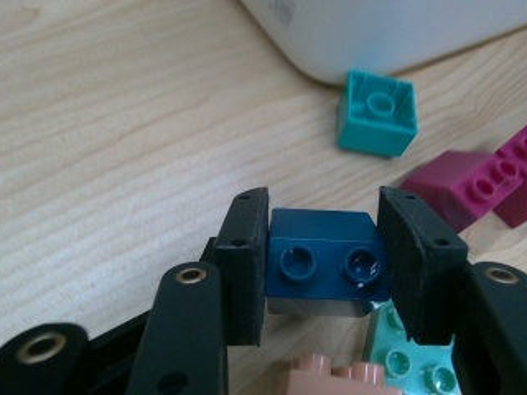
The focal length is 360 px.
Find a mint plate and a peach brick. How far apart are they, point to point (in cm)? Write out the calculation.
Mint plate: at (401, 356), depth ~ 12.0 cm
Peach brick: at (333, 377), depth ~ 9.5 cm
Difference in the image plane ~ 2.7 cm
Depth difference = 12.0 - 9.5 = 2.5 cm
Distance = sqrt(difference in the image plane**2 + depth difference**2) = sqrt(2.7**2 + 2.5**2) = 3.7 cm
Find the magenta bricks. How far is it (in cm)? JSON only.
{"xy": [499, 175], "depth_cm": 13.8}
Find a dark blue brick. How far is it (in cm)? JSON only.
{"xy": [325, 262], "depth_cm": 9.2}
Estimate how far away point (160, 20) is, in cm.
19.7
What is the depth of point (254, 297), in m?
0.077
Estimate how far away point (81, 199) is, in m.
0.141
